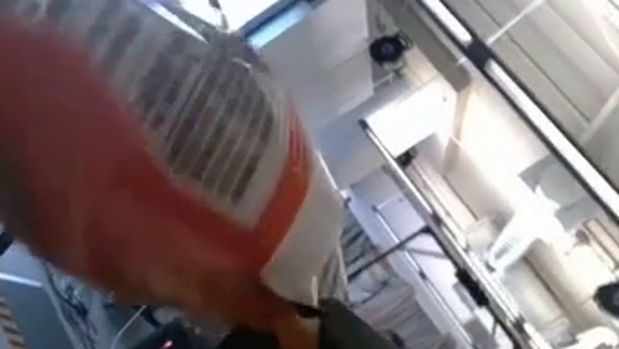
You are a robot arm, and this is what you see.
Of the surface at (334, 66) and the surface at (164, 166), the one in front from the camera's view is the surface at (164, 166).
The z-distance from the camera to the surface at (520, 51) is 3.88m.
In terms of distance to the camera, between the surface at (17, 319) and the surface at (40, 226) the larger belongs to the surface at (17, 319).
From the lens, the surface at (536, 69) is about 3.84m away.
